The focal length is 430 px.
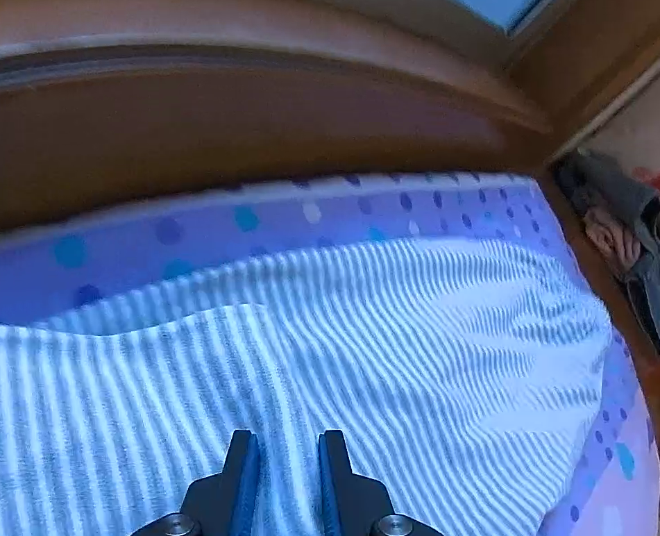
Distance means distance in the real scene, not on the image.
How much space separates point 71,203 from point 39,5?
0.094 meters

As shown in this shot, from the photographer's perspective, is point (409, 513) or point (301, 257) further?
point (301, 257)

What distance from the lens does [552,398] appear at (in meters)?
0.258

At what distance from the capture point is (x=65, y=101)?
12.9 cm

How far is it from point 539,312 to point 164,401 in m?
0.290

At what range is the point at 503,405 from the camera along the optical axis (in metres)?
0.236

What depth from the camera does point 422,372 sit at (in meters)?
0.211

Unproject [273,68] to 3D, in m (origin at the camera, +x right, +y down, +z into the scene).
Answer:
(-0.024, -0.096, 0.188)

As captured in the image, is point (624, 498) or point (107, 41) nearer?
point (107, 41)

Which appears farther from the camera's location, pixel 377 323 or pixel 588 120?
pixel 588 120

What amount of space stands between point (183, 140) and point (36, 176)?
0.228 ft

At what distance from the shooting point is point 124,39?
0.135 meters

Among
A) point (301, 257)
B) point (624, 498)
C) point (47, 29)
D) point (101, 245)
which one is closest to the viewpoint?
point (47, 29)

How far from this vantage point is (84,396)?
0.123m

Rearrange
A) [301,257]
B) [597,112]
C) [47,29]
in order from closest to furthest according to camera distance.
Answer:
1. [47,29]
2. [301,257]
3. [597,112]

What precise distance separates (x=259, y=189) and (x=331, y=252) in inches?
1.99

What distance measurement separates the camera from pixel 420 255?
0.267 m

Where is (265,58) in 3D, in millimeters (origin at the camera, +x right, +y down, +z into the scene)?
(-28, -100, 184)

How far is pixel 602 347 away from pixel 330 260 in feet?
0.837

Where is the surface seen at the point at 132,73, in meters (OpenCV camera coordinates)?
(-0.074, -0.079, 0.143)

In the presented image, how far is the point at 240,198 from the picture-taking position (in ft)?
0.702

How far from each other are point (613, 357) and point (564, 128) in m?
0.299

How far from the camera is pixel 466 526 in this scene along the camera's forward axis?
0.172 meters
